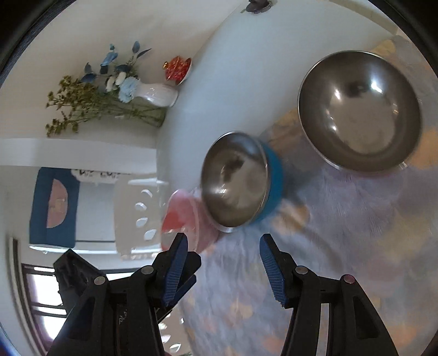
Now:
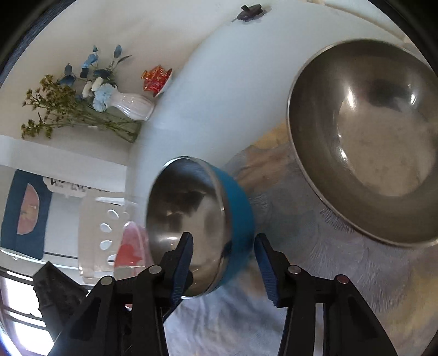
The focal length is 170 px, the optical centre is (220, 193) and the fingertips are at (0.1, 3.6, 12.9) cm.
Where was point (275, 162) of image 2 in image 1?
[292, 136]
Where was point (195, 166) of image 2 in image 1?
[241, 138]
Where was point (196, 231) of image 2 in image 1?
[239, 184]
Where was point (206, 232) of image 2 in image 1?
[248, 185]
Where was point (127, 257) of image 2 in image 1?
[173, 223]
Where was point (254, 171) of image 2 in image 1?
[278, 142]
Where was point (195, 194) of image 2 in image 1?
[240, 157]
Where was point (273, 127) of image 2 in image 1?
[289, 109]
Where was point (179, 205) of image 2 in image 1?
[228, 166]
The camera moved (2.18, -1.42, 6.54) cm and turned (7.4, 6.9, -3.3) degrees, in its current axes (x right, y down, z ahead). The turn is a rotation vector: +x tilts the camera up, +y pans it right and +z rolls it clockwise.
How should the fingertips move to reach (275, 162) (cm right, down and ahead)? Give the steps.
Match in image 1: (292, 136)
Lens distortion: too large to triangulate
Depth by eye ≈ 15.1 cm
Right of the camera ≈ 5.1 cm
Down from the camera ≈ -2.8 cm
From the fingertips = (right, down, depth) − fingertips = (5.1, -2.8, 15.1) − (0.1, 3.6, 12.9) = (5.0, -6.4, 2.2) cm
Would closing now pinch that exact spot? no
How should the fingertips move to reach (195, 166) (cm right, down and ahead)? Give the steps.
Match in image 1: (241, 138)
Lens distortion: too large to triangulate
Depth by eye ≈ 15.0 cm
Right of the camera = (x − centre x) × depth / focal length = (195 − 220) × 15.0 / 170 = -2.2 cm
Down from the camera = (y − centre y) × depth / focal length = (166 − 193) × 15.0 / 170 = -2.4 cm
From the fingertips = (right, down, depth) − fingertips = (-2.2, -2.4, 15.0) − (0.1, 3.6, 12.9) = (-2.3, -6.0, 2.1) cm
Would closing now pinch that exact spot? no
